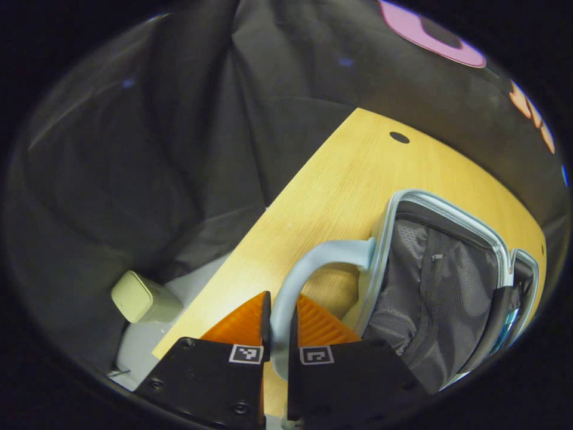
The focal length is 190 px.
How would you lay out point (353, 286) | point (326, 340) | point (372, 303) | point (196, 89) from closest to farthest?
point (326, 340) < point (372, 303) < point (353, 286) < point (196, 89)

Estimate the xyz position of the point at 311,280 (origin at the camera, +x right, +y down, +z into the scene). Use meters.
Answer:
(0.025, 0.072, 0.173)

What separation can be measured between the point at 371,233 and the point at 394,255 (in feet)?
0.160

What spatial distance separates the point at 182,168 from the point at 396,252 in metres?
0.532

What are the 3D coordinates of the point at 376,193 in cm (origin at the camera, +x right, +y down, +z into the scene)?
(13.2, -3.6, 25.5)

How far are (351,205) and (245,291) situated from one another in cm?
17.2

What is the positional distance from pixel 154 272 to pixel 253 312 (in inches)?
27.35

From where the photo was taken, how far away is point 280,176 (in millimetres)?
792

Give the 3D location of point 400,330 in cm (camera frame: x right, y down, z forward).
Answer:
(10.7, 12.1, 12.3)

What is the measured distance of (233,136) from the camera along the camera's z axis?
53.5cm

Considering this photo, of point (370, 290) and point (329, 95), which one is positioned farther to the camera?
point (329, 95)

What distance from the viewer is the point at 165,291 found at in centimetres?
57.0

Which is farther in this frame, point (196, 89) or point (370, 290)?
point (196, 89)

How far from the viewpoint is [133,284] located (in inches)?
17.66

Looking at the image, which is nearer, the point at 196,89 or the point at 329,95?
the point at 196,89

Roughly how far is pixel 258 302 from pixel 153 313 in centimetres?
65.0

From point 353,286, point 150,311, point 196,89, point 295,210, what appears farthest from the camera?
point 150,311

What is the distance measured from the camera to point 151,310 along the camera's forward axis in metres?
0.446

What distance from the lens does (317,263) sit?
0.132 metres

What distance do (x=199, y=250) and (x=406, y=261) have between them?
2.225ft

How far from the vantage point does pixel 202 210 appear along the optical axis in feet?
2.001

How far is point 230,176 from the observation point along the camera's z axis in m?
0.626

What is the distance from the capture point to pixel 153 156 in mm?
360
